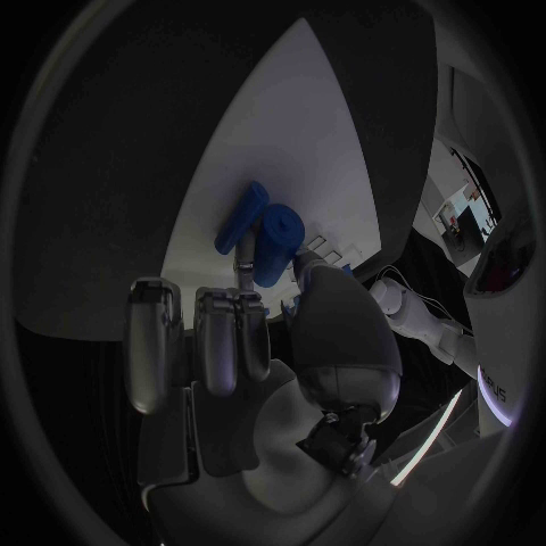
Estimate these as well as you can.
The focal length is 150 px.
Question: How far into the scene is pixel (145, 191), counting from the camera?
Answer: About 70 millimeters.

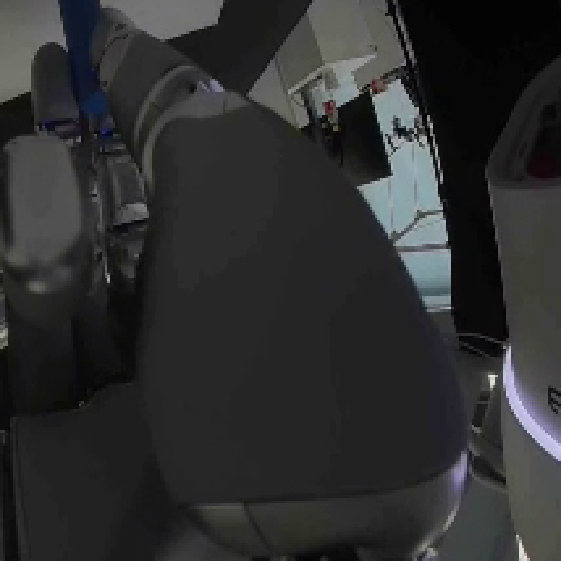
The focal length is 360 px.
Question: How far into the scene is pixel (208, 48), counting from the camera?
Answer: About 255 millimeters.

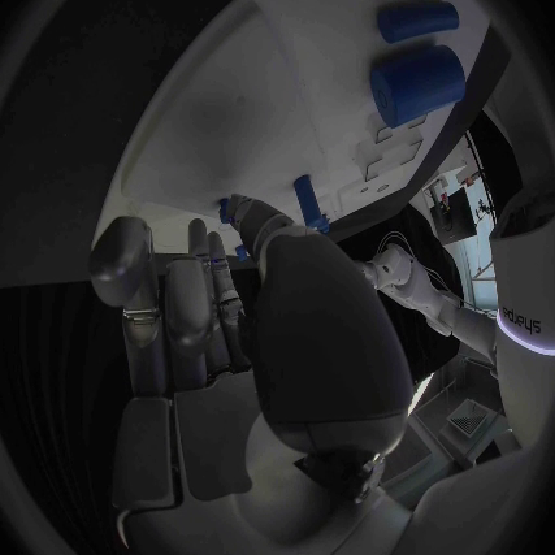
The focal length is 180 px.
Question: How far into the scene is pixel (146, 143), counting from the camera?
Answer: About 59 millimeters.

